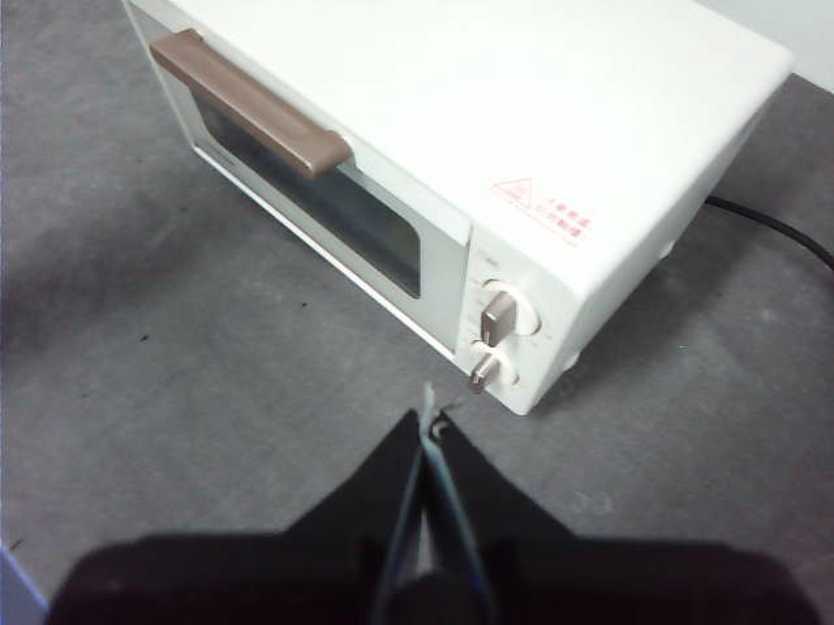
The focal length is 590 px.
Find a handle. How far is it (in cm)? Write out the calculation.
Location: (310, 149)
Endpoints: (235, 121), (261, 85)
Apparent size = sqrt((261 - 235)^2 + (121 - 85)^2) = 44 px
Physical size: about 2.4 cm
Depth = focal length * physical size / apparent size = 590 * 2.4 / 44 = 32.2 cm
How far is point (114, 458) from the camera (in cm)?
41.1
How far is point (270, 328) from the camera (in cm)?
45.9
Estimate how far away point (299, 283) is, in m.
0.48
